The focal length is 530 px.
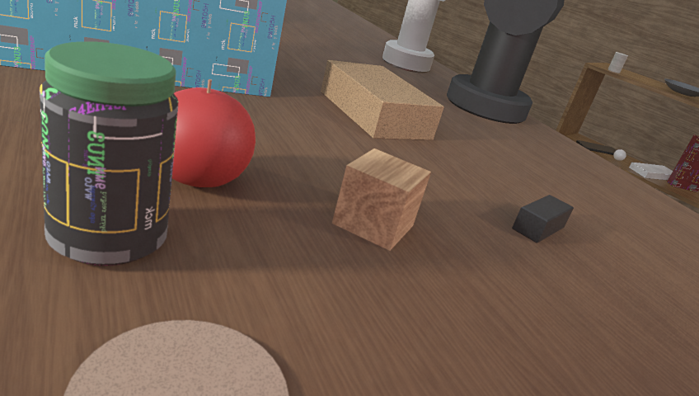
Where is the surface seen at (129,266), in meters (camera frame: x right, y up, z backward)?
(-0.134, -0.041, -0.322)

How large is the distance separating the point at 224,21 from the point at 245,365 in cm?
43.8

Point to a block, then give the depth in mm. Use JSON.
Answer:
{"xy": [542, 218], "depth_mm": 468}

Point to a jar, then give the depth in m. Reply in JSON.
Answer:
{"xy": [106, 150], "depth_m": 0.276}

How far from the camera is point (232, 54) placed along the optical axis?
2.016 feet

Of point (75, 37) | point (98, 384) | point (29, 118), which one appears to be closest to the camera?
point (98, 384)

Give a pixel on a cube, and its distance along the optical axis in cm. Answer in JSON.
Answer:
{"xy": [380, 197], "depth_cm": 39.6}

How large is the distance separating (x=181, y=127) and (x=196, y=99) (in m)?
0.03

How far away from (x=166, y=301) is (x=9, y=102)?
30.3 cm

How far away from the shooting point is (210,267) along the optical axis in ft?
1.11

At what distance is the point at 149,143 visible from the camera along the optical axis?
11.33 inches

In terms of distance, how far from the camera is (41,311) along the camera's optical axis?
10.83 inches

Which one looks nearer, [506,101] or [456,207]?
[456,207]

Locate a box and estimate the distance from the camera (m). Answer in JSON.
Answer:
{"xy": [381, 101], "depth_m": 0.596}

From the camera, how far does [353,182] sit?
0.40 meters

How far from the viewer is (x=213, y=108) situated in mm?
387

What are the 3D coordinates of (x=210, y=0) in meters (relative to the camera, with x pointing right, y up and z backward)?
(-0.151, 0.215, -0.577)

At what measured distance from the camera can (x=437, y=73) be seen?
1.00 metres

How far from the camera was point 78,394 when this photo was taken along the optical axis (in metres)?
0.23

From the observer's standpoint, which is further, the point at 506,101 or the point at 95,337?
the point at 506,101
